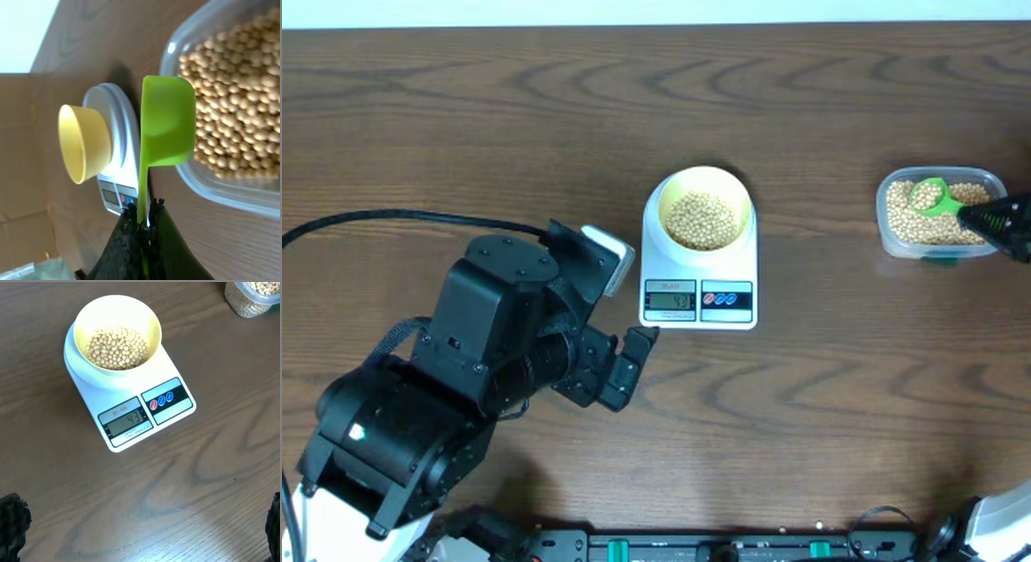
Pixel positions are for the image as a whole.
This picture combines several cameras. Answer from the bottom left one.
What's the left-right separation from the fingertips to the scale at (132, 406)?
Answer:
27 mm to the left
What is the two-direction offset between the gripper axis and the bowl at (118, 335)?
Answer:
50 mm to the left, then 22 mm up
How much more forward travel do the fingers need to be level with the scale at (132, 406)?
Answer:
~283 mm
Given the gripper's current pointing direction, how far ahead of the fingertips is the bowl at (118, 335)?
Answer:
~328 mm
